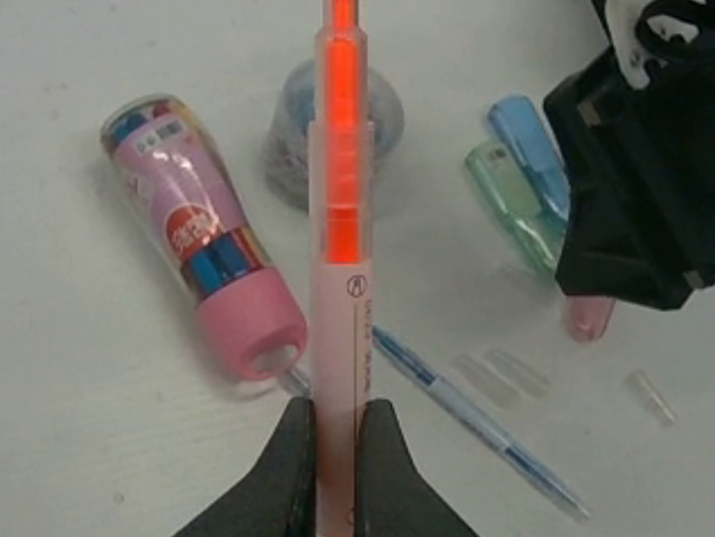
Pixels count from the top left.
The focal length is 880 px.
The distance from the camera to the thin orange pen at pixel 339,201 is 13.3 centimetres.
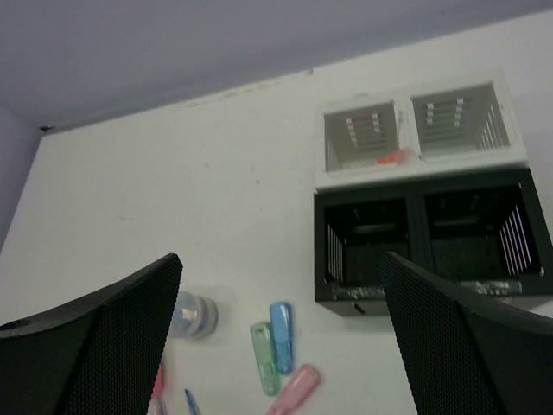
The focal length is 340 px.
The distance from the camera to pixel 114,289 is 10.4 centimetres.
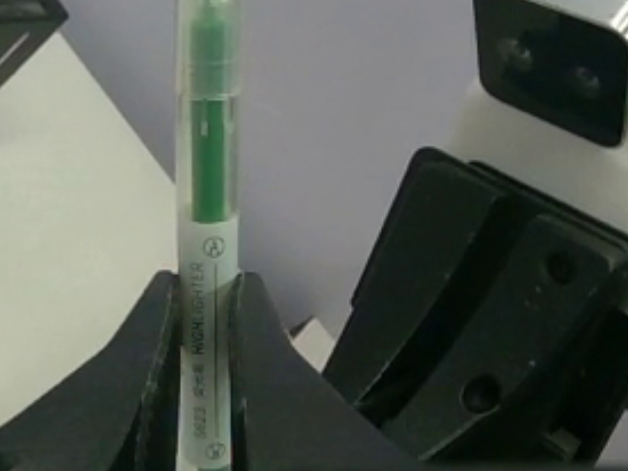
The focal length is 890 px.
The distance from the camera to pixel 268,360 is 10.4 centimetres.
